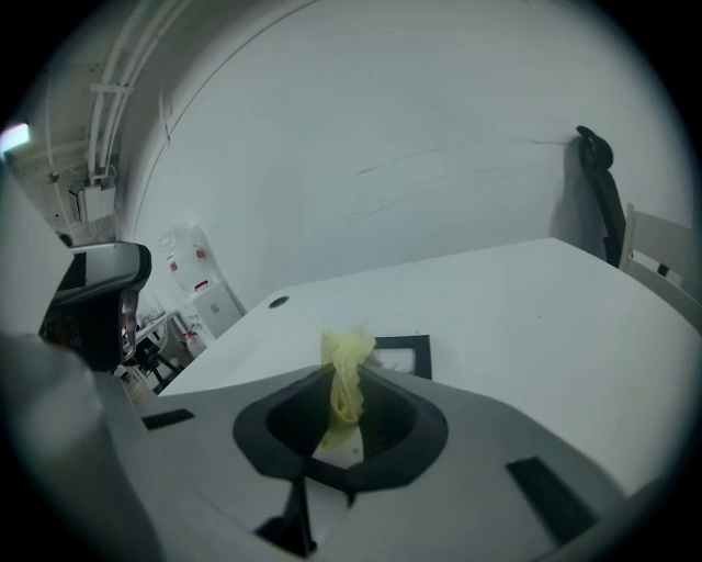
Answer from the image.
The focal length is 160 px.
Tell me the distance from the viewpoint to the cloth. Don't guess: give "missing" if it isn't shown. about 94 mm
